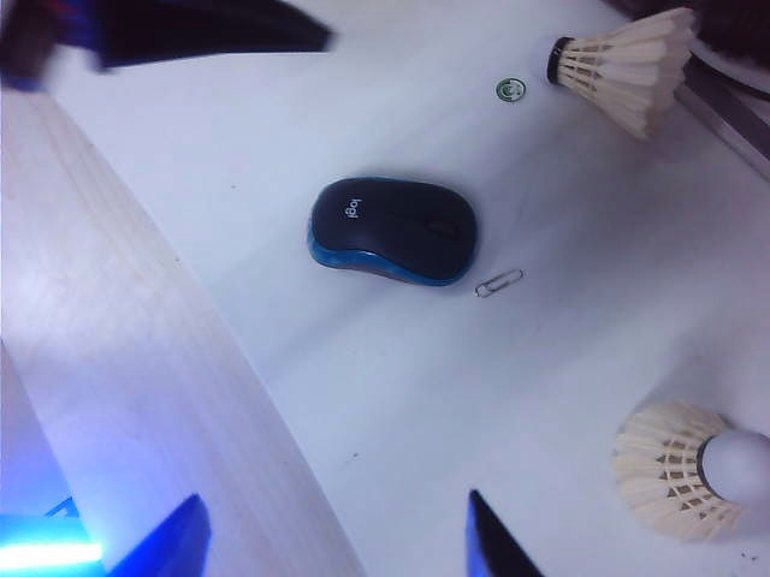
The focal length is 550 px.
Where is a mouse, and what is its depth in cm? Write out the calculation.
Position in the image: (407, 231)
Endpoints: (312, 213), (475, 243)
Apparent size = sqrt((475 - 312)^2 + (243 - 213)^2) = 166 px
Physical size: about 9.3 cm
Depth = focal length * physical size / apparent size = 550 * 9.3 / 166 = 30.8 cm
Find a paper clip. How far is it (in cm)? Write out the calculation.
Position in the image: (507, 279)
Endpoints: (476, 294), (522, 271)
Apparent size = sqrt((522 - 476)^2 + (294 - 271)^2) = 51 px
Physical size: about 2.9 cm
Depth = focal length * physical size / apparent size = 550 * 2.9 / 51 = 31.3 cm
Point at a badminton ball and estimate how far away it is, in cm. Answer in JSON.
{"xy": [691, 474], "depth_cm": 21.6}
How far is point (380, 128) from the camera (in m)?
0.353
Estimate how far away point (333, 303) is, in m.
0.319
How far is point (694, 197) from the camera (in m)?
0.311
